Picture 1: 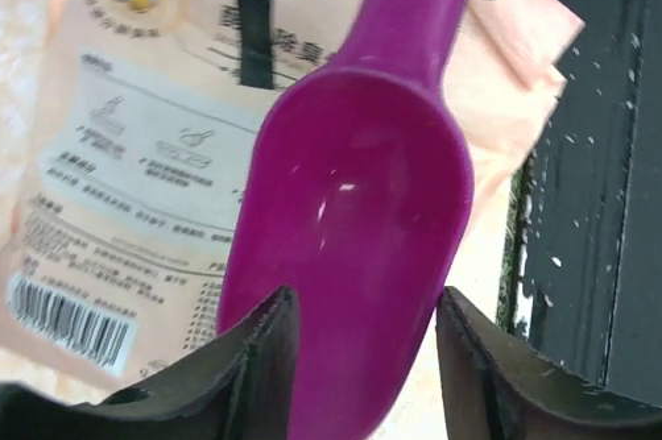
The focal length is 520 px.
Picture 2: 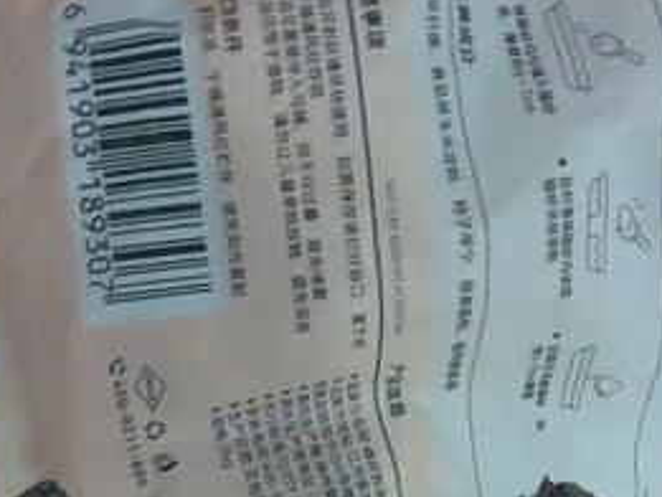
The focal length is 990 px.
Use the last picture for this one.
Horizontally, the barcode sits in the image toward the left.
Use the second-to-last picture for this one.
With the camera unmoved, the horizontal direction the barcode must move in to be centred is right.
